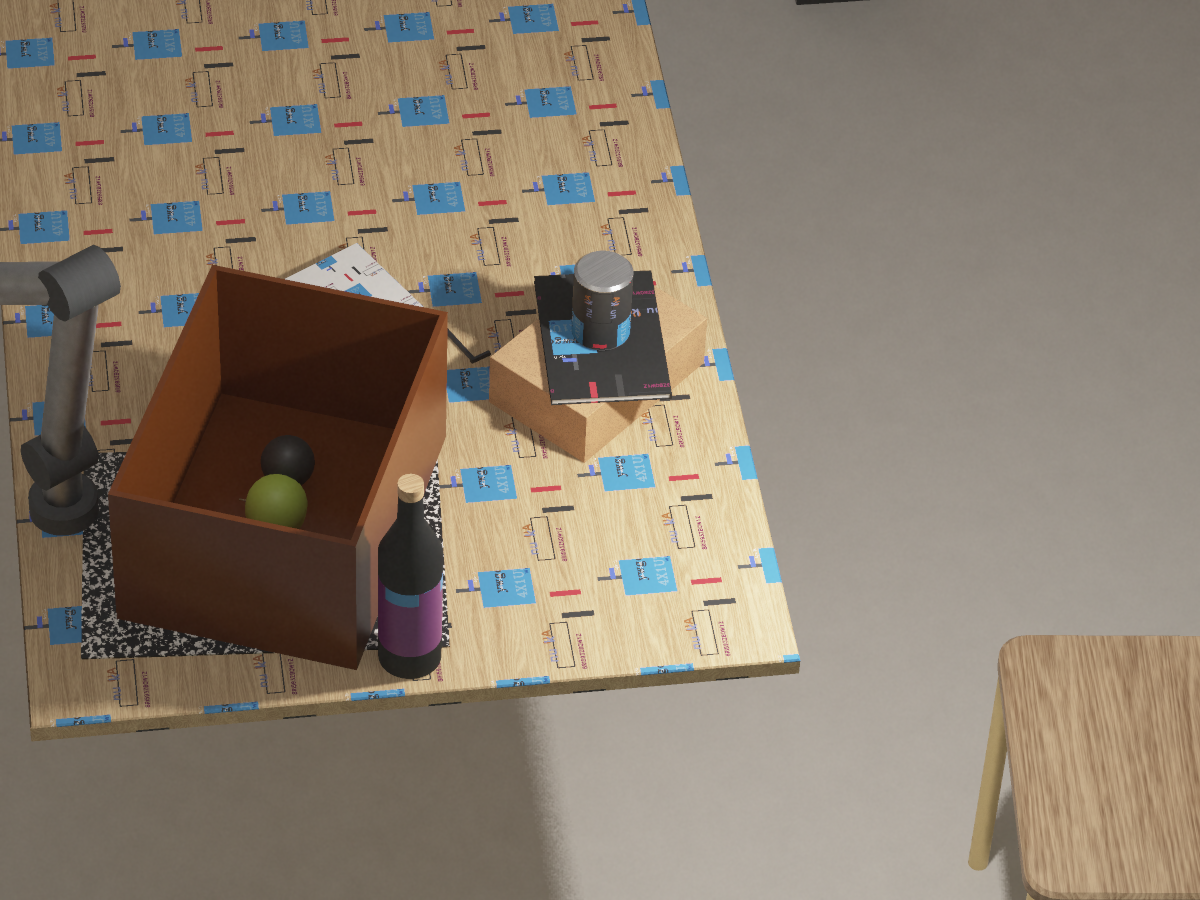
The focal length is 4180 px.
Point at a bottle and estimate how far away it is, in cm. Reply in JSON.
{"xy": [410, 588], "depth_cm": 486.2}
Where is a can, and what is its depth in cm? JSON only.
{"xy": [602, 300], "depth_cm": 517.5}
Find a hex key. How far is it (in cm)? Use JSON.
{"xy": [465, 349], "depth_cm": 535.8}
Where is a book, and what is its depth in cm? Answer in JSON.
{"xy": [602, 368], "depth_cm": 522.3}
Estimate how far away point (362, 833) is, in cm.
587.5
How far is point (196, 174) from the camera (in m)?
5.574
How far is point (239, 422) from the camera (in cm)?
525.6
